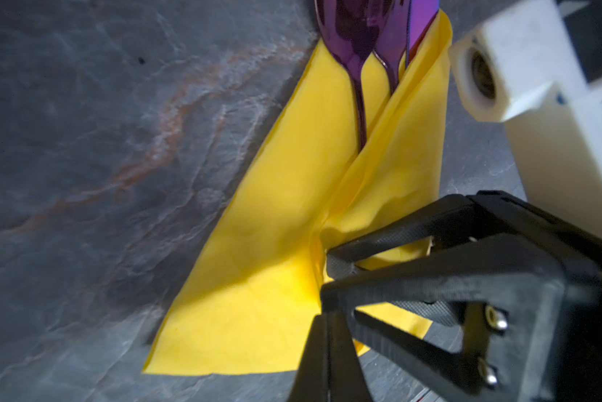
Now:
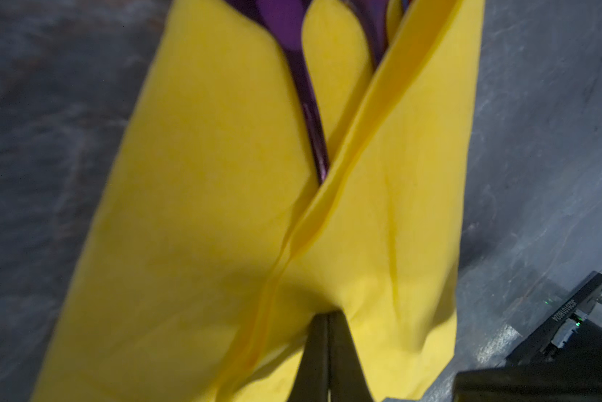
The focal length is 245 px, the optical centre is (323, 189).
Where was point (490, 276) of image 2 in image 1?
hidden
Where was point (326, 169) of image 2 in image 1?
[364, 145]
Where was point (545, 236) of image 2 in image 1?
hidden
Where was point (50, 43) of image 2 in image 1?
[263, 65]
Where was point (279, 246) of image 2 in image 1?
[334, 189]
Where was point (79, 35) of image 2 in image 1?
[273, 63]
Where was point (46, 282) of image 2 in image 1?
[225, 184]
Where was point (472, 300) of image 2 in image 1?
hidden
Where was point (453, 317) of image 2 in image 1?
hidden
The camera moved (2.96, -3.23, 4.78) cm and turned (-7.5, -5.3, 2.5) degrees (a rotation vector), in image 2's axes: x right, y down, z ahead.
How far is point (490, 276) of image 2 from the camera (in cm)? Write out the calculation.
Match in image 1: hidden, so can't triangulate
Depth ≈ 15.8 cm
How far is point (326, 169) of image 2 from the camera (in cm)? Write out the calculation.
Match in image 1: (364, 145)
Lens distortion: small
Without the rotation = (364, 145) rotated by (7.5, 5.3, -2.5) degrees = (387, 107)
Disparity in y = 107 − 169 = -62 px
Pixels from centre = 107 − 189 = -82 px
Depth = (focal length × move down − pixels from centre × move ahead) ÷ disparity = (245 × (-3.23) − (-82) × 4.78) ÷ (-62) = (-791.35 − (-391.96)) ÷ (-62) = -399.39 ÷ (-62) = 6.4 cm
